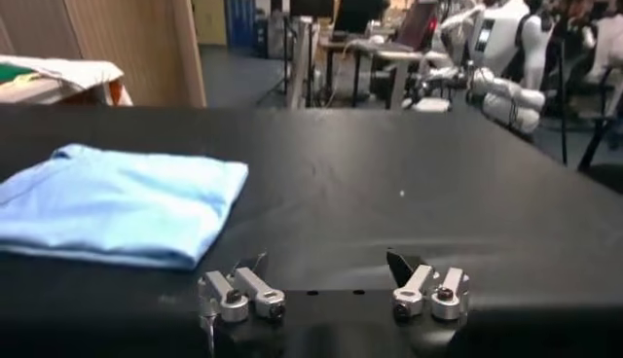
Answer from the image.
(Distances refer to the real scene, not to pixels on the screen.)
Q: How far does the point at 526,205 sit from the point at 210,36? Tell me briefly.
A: Best guess: 686 cm.
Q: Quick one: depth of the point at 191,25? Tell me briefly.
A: It's about 146 cm away.
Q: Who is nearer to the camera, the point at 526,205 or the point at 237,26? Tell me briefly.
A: The point at 526,205 is closer.
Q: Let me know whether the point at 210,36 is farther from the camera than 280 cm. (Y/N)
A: Y.
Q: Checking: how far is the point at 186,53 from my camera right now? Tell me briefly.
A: Approximately 173 cm.
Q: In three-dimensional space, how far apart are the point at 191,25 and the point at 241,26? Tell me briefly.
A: Around 516 cm, point to point.
